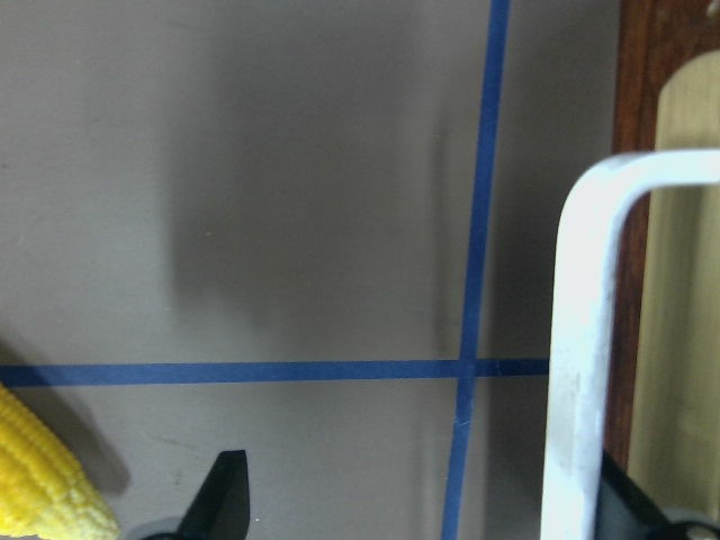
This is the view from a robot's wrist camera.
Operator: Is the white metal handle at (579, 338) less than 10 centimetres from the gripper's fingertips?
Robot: Yes.
